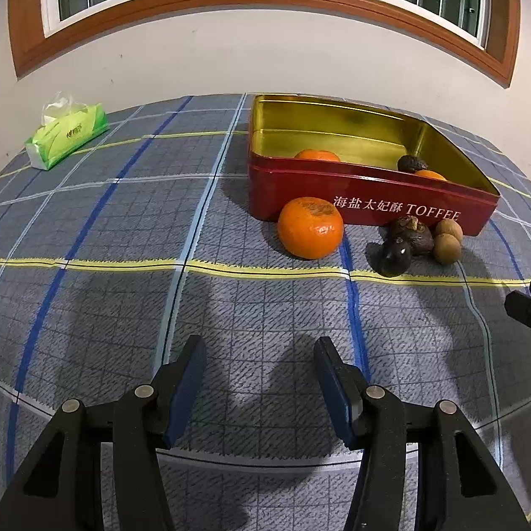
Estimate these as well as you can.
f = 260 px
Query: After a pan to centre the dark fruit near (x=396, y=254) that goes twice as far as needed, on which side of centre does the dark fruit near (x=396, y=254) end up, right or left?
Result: left
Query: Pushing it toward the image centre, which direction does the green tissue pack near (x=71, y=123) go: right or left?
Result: right
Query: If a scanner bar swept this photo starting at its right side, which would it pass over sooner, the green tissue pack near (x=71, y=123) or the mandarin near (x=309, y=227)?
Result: the mandarin
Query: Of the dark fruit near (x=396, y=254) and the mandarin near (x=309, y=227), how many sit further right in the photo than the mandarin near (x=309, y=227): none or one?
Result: one
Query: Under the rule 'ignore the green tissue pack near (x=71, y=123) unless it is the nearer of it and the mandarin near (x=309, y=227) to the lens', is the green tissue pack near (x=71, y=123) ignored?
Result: yes
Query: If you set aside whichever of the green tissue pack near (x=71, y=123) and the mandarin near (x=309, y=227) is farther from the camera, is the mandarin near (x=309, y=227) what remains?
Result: yes
